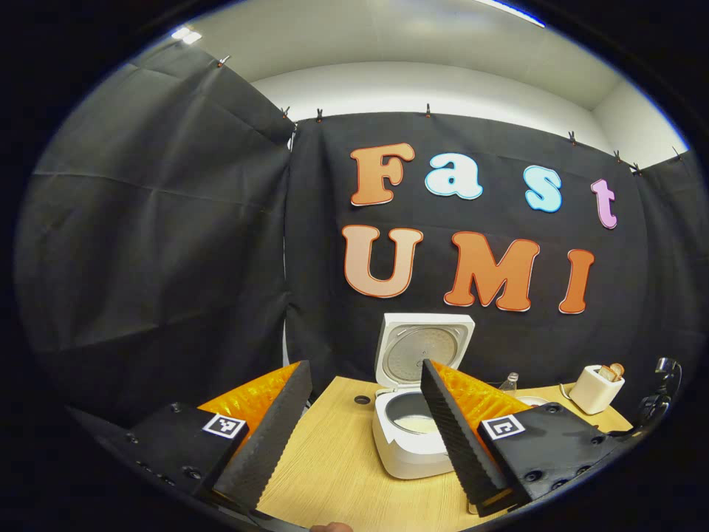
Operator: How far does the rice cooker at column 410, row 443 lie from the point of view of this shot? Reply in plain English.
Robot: The rice cooker at column 410, row 443 lies at roughly 294 mm from the camera.
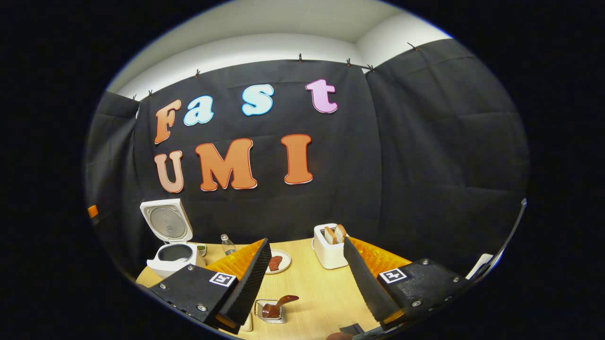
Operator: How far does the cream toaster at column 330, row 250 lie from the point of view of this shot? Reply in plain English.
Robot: The cream toaster at column 330, row 250 lies at roughly 488 mm from the camera.
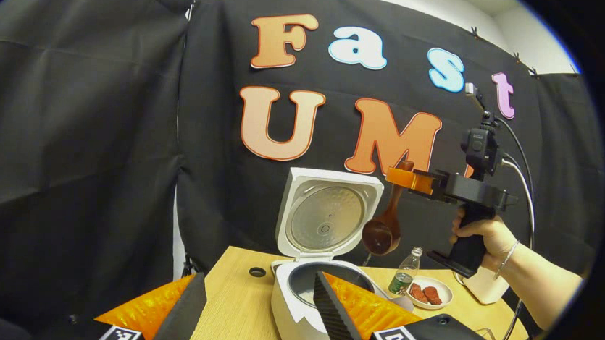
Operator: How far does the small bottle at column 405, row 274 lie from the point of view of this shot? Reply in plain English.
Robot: The small bottle at column 405, row 274 lies at roughly 543 mm from the camera.
